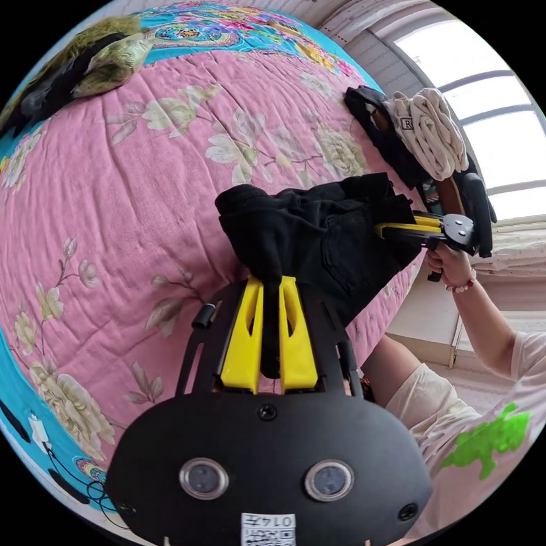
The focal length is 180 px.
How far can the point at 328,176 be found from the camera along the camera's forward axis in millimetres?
309

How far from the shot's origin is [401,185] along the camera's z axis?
446mm

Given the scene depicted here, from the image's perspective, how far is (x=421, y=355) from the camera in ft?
2.962

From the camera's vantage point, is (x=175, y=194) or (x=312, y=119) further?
(x=312, y=119)

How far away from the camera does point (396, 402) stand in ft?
1.010

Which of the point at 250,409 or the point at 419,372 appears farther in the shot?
the point at 419,372

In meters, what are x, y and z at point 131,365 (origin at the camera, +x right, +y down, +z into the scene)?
(-0.168, 0.110, 0.152)

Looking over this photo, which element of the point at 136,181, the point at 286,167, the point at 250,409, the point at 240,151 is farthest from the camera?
the point at 286,167

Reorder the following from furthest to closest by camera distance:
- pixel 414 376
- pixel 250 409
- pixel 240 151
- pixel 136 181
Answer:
pixel 414 376 > pixel 240 151 > pixel 136 181 > pixel 250 409

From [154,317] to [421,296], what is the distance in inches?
69.09

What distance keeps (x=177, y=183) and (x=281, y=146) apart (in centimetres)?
19.0

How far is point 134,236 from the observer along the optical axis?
6.29 inches

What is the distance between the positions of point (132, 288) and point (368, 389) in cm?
67.2

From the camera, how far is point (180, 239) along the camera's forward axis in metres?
0.185

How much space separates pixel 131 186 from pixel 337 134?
42.5 centimetres

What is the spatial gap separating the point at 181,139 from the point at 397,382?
67.4cm

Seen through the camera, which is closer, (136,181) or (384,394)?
(136,181)

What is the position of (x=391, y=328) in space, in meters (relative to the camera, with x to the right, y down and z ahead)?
(0.906, 0.424, 1.139)

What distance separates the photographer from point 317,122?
29.6 cm

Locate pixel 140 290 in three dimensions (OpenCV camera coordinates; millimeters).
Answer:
(-148, 20, 164)

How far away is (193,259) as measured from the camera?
19.2 cm

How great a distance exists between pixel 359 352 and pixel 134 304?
1.265 feet

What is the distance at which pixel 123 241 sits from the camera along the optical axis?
0.155m
